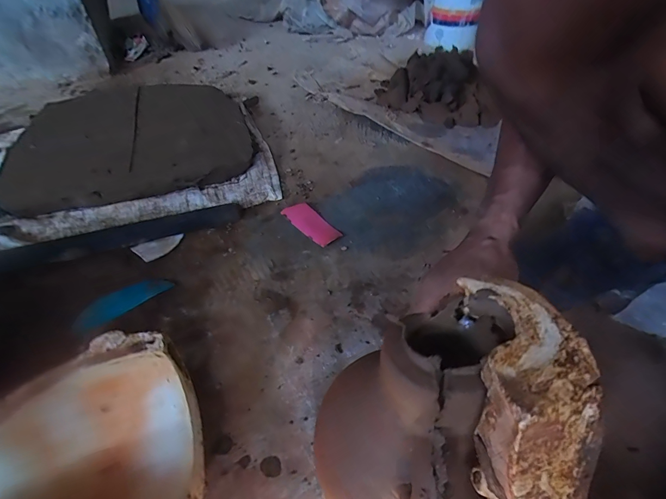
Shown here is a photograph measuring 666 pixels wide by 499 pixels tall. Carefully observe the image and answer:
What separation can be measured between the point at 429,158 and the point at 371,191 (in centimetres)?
15.8

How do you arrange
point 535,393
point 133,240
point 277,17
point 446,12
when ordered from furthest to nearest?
1. point 277,17
2. point 446,12
3. point 133,240
4. point 535,393

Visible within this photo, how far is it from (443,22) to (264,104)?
24.74 inches

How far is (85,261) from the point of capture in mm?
494

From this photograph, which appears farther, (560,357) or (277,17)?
(277,17)

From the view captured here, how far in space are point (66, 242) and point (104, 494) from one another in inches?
13.71

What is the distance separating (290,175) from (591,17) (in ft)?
1.741

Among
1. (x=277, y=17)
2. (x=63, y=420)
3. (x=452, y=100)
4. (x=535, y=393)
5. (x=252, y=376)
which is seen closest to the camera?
(x=535, y=393)

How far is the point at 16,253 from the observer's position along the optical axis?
0.475 metres

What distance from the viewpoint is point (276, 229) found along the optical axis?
558 millimetres

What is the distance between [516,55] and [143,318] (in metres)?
0.462

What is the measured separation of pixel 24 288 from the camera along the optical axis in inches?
17.21

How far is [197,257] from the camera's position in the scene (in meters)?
0.511

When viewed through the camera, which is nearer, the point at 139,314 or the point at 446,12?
the point at 139,314

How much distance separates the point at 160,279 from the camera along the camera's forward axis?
1.569ft

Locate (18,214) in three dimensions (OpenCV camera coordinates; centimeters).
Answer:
(-50.3, -5.5, 57.0)

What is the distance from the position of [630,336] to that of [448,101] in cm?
54.7

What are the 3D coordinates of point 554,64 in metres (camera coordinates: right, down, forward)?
(0.116, -0.097, 0.186)

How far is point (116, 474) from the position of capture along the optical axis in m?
0.316

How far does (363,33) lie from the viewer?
46.92 inches

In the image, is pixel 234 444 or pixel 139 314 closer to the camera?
pixel 234 444

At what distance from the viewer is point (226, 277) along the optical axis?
48.9 cm

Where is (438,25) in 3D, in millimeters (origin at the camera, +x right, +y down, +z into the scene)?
(316, -672, 1068)
